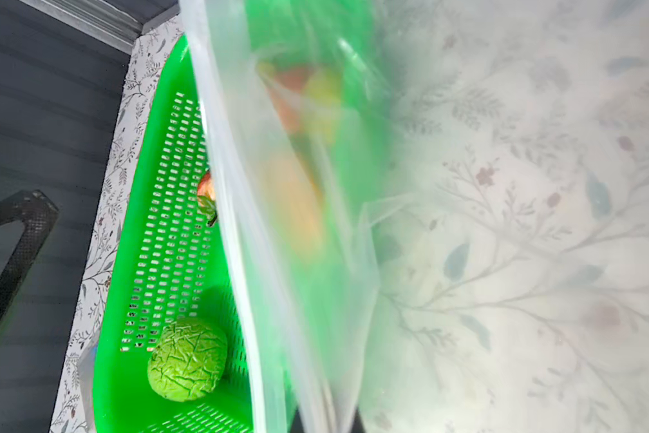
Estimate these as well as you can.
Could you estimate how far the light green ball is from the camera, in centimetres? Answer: 38.1 cm
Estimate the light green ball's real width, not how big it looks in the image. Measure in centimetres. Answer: 6.3 cm
